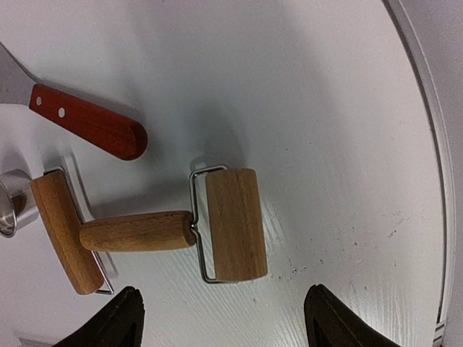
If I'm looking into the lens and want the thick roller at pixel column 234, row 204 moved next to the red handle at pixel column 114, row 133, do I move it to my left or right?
right
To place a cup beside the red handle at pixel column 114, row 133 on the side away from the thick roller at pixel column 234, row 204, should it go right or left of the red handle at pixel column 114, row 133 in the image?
left
